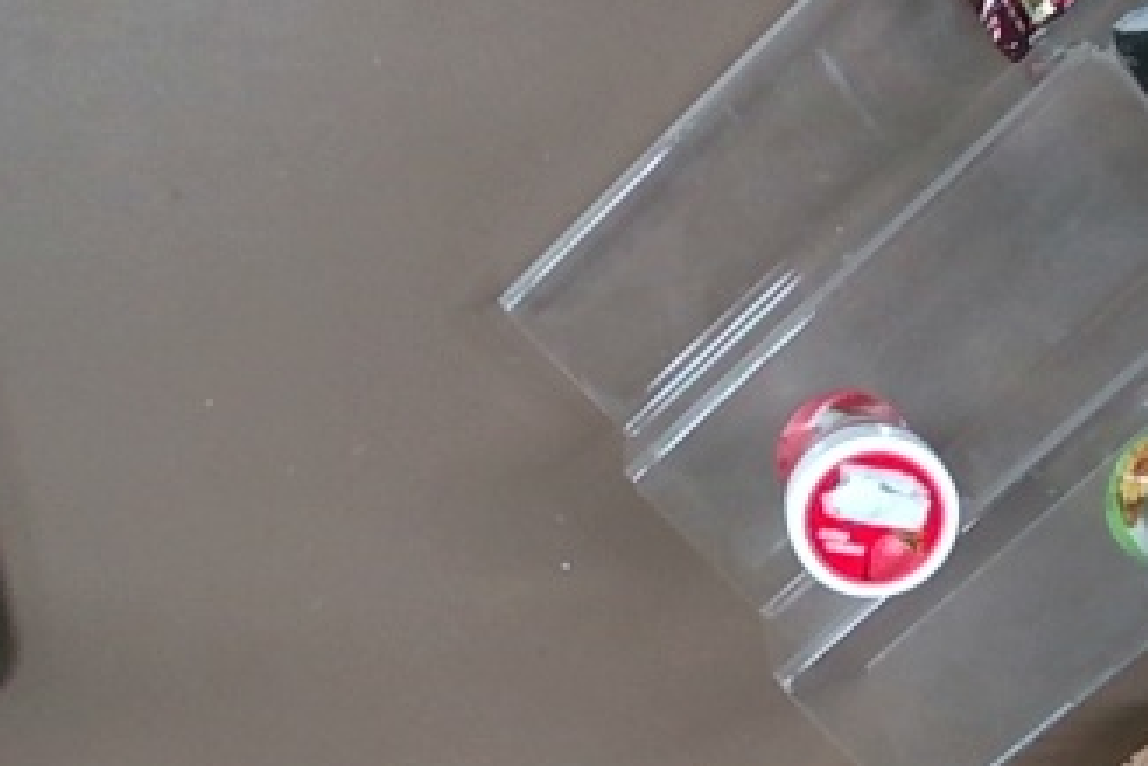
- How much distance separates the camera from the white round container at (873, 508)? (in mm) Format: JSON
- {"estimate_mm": 393}
